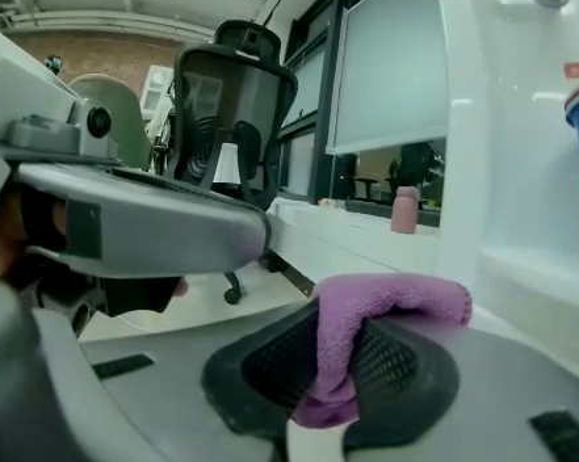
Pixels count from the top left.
1. Where along the depth axis is the point at column 398, row 260, counting from the camera? Give it in cm.
47.0 cm.
2. Let me check the distance from the point at column 398, row 244 to the point at column 210, row 151. Give it in cm.
74.0 cm.
3. Is the camera closer to the point at column 303, row 226 than to the point at column 210, row 151? Write 1 for yes and 0 for no.
0
